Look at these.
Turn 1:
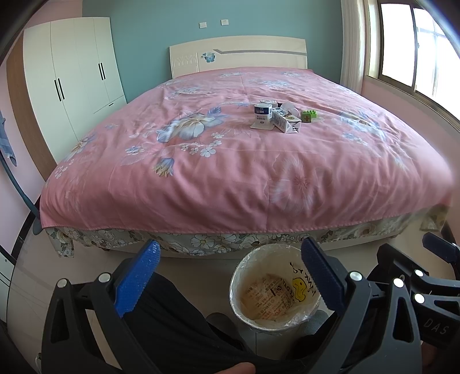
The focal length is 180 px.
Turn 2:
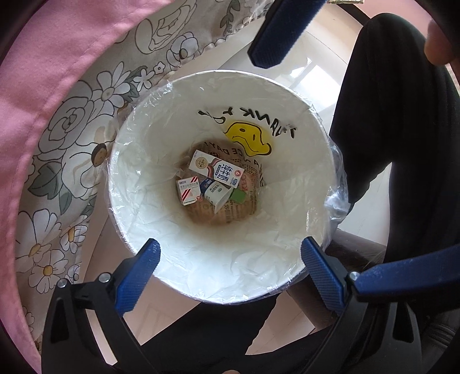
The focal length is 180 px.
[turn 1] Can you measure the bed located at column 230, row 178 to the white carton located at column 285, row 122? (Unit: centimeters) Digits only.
21.0
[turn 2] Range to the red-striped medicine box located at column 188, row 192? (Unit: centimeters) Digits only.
37.8
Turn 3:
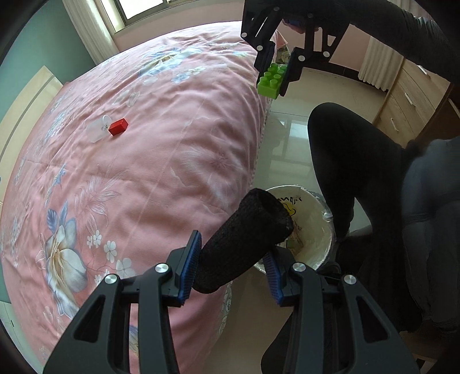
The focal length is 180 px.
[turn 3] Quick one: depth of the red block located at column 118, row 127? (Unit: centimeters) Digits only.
28.7
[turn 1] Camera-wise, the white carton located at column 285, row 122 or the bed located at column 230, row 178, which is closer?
bed
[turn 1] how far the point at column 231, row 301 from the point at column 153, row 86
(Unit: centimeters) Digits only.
272.4
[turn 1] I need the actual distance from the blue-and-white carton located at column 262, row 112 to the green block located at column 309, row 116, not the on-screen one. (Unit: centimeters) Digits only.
17.4
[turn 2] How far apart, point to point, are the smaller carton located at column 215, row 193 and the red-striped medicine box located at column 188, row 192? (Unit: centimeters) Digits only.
6.2
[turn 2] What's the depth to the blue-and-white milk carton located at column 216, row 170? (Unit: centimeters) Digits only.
39.8
